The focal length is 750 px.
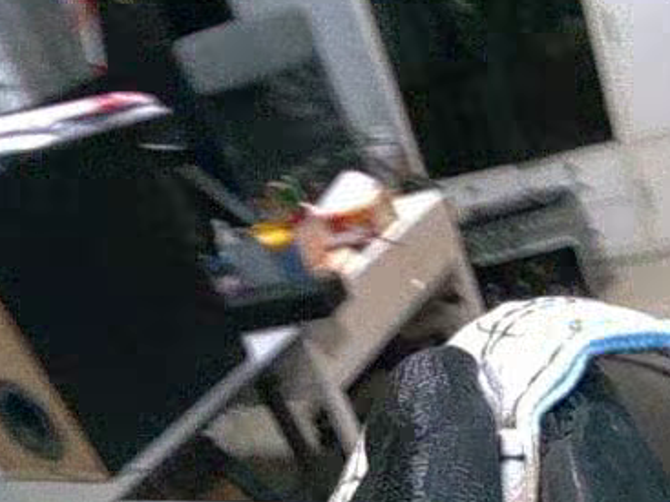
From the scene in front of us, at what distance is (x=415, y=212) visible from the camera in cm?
134.7

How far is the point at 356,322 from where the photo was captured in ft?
3.750

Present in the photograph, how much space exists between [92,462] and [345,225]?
62.1 centimetres

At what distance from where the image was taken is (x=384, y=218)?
1.299 metres

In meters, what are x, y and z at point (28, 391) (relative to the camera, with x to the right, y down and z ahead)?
(-0.317, 0.148, 0.806)

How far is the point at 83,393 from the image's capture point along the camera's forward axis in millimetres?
805

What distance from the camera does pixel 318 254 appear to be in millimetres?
1213

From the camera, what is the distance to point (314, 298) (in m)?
1.019

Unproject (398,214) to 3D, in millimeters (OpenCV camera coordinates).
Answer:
(116, -64, 1360)

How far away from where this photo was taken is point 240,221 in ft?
3.763

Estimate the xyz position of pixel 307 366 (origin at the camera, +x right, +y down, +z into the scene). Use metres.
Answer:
(-0.039, 0.165, 1.060)

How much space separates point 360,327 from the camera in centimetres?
115.0

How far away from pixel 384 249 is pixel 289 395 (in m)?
0.295

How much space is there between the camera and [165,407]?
87.3 cm

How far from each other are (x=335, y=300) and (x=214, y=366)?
18.7 cm

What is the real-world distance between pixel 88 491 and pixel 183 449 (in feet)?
0.354

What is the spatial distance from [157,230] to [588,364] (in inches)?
33.89
